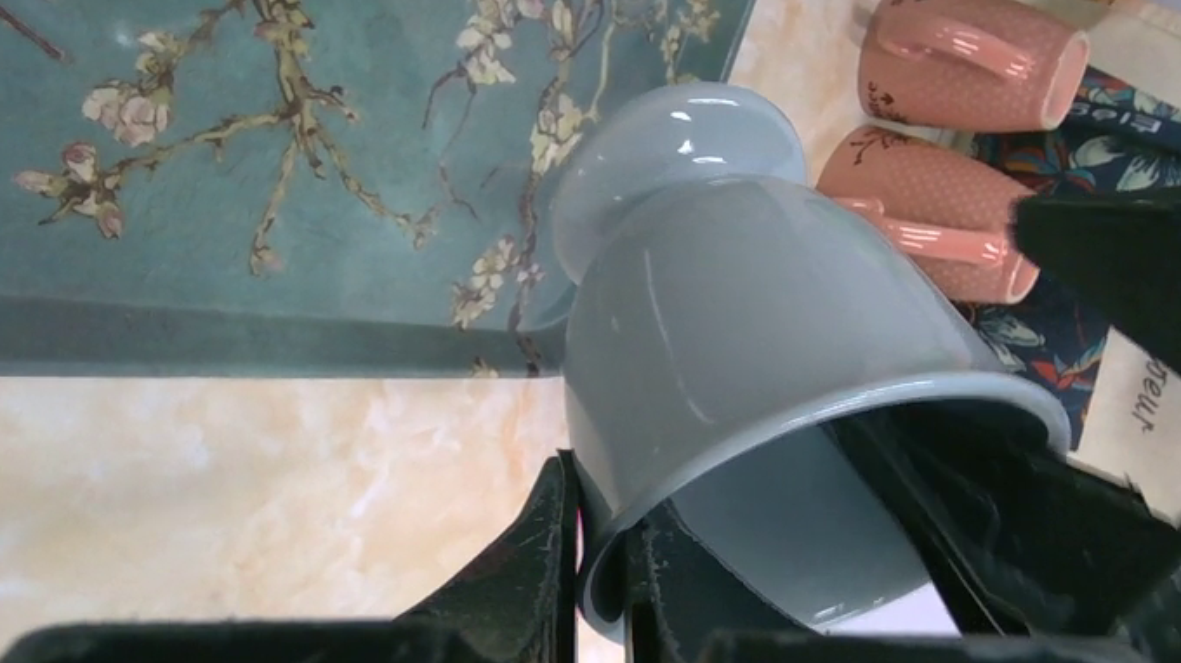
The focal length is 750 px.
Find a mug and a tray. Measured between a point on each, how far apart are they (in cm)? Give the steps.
Mug: pixel (973, 61), depth: about 33.1 cm
Tray: pixel (242, 137), depth: about 17.0 cm
Gap in the image plane: about 25.5 cm
Depth gap = 33.1 - 17.0 = 16.1 cm
Distance = sqrt(gap in the image plane^2 + depth gap^2) = sqrt(25.5^2 + 16.1^2) = 30.2 cm
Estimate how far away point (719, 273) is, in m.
0.121
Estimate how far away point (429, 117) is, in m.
0.203
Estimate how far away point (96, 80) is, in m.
0.146
